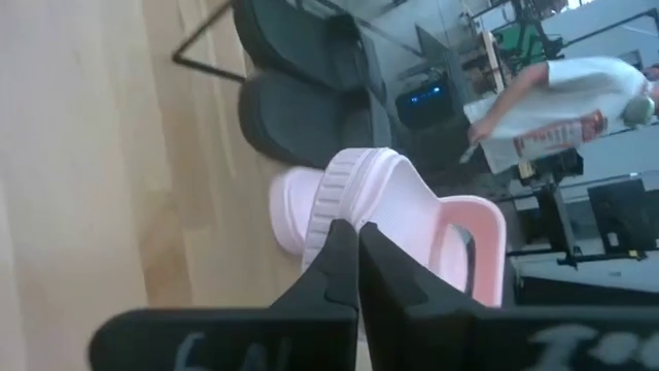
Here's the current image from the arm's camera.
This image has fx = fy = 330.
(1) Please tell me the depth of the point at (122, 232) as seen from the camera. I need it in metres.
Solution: It's 0.331 metres away.
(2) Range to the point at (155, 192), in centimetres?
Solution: The point at (155, 192) sits about 36.5 centimetres away.
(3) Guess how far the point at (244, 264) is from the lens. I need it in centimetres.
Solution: Somewhere near 43.0 centimetres.
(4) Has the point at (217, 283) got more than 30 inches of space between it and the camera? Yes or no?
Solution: No
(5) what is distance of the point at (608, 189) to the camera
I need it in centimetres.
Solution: The depth is 250.5 centimetres.
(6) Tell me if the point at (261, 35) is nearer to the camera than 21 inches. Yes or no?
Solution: Yes
